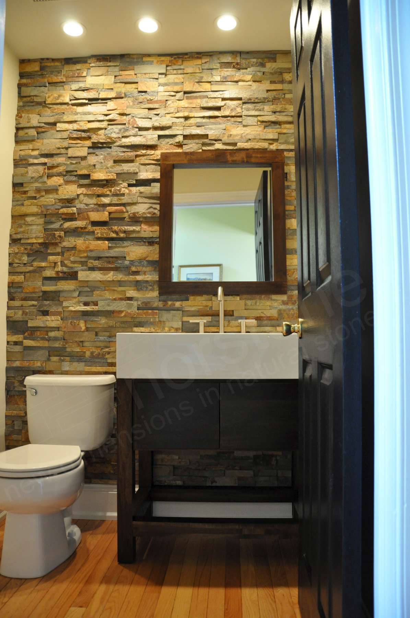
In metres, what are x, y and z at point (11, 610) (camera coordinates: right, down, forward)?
(-0.67, 1.05, 1.52)

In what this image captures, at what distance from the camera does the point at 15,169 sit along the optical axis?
254 cm

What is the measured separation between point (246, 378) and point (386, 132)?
125 centimetres

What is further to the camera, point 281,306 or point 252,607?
point 281,306

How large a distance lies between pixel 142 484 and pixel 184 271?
3.76ft

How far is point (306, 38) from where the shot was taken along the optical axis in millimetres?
1130

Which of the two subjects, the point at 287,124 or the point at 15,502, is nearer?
the point at 15,502

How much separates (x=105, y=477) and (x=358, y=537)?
75.2 inches

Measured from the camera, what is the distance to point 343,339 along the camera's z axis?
0.74 meters

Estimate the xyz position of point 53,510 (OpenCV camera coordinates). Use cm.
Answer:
(-61, 82, 176)

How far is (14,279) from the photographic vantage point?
8.18 feet

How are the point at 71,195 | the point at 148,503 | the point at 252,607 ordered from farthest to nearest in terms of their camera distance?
1. the point at 71,195
2. the point at 148,503
3. the point at 252,607

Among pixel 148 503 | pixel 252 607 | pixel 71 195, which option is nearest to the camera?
pixel 252 607

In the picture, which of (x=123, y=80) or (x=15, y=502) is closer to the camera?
(x=15, y=502)

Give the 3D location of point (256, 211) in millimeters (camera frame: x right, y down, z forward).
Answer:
(283, -541, 2414)

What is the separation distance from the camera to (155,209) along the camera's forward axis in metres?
2.46

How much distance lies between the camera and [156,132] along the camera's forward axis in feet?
8.14

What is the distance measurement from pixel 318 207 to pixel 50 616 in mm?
1570

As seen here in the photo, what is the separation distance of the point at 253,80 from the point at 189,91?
371mm

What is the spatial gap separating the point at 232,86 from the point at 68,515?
2.42 meters

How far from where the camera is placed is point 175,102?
2.48m

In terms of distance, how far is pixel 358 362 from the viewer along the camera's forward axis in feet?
2.40

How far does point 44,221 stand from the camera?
2.51 meters
